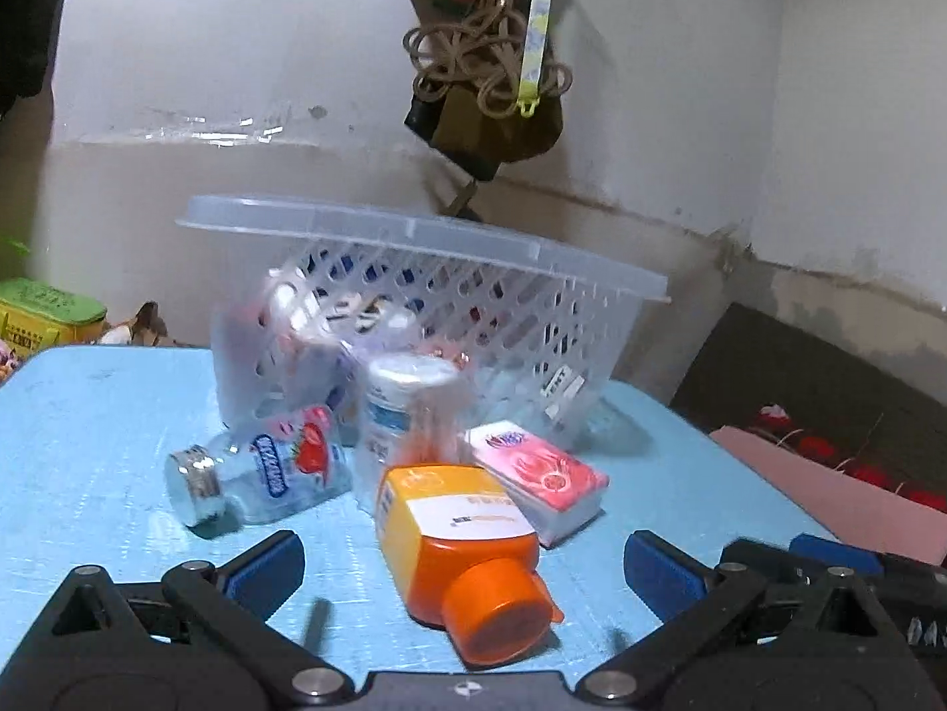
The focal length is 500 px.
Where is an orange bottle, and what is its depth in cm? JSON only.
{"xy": [461, 549], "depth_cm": 15.3}
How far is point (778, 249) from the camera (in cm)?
110.7
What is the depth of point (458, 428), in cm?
21.5
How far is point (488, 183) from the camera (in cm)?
98.8
